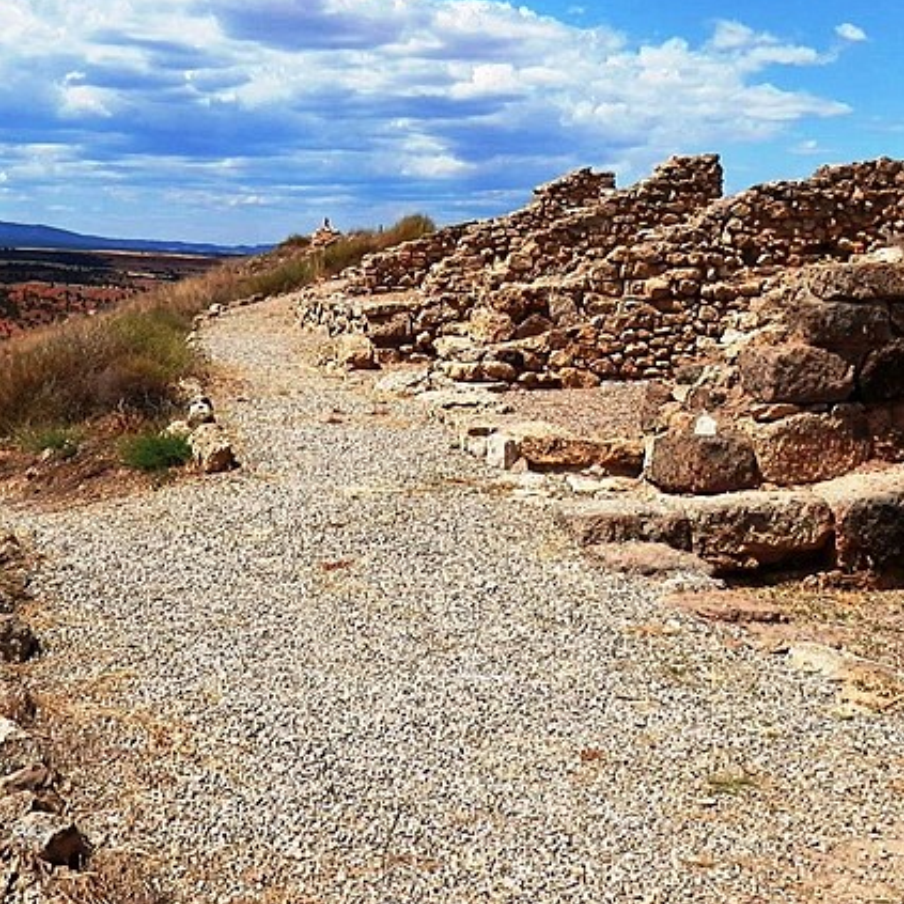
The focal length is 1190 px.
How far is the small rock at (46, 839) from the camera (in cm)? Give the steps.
Opposite edges: (13, 823), (88, 857)
Actual size ≈ 29.2 cm
Apparent size = √((88 − 13)² + (857 − 823)²) = 82 px
Distance = focal length × actual size / apparent size = 1190 × 29.2 / 82 = 423.8 cm
